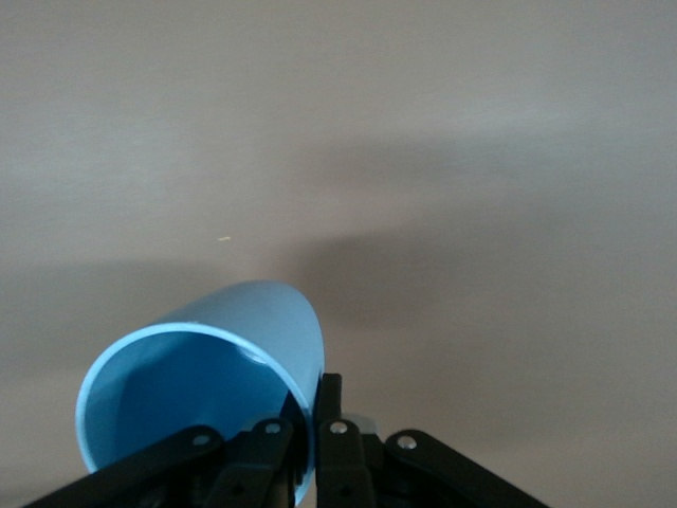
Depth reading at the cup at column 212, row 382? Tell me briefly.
Maybe 0.199 m.

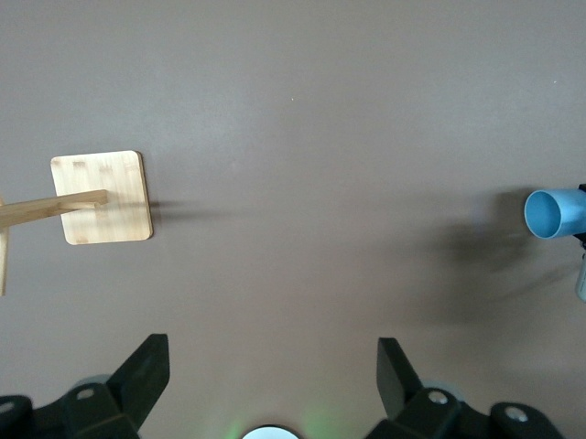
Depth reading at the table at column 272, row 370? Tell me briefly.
Maybe 0.693 m.

